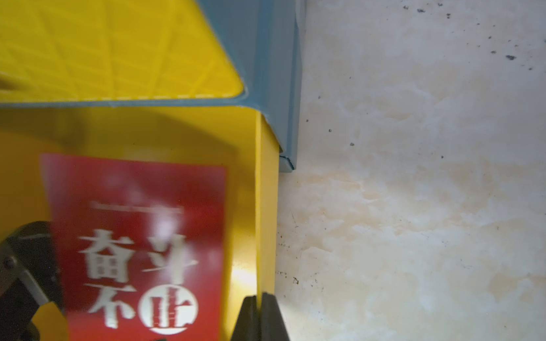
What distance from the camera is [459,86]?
7.88 inches

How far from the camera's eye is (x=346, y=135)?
0.695 feet

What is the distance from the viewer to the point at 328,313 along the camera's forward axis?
19.8 centimetres

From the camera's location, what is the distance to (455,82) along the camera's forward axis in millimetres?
201

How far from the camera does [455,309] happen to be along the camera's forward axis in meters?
0.18

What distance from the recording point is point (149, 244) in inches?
4.64

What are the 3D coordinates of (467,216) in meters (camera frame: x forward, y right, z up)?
(0.188, 0.158, -0.035)

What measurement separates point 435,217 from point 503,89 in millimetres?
113

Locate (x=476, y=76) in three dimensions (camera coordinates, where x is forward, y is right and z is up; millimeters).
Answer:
(199, 172, 74)

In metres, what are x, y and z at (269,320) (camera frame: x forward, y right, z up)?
(0.075, -0.001, -0.048)

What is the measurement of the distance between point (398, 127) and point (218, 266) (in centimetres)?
18.5

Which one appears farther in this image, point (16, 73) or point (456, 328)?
point (456, 328)

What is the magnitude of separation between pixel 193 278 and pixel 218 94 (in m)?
0.10

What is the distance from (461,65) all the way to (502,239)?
0.452ft

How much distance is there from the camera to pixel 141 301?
0.12 m

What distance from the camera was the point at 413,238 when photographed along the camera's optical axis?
0.19 meters

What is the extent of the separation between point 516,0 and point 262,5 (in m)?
0.26

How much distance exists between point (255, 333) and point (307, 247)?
0.459 feet

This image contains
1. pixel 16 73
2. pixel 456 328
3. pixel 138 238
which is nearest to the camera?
pixel 16 73

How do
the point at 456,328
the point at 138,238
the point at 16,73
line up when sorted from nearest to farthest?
the point at 16,73 → the point at 138,238 → the point at 456,328

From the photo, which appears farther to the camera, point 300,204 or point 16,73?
point 300,204

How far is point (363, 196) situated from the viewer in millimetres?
203

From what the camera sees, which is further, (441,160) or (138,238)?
(441,160)
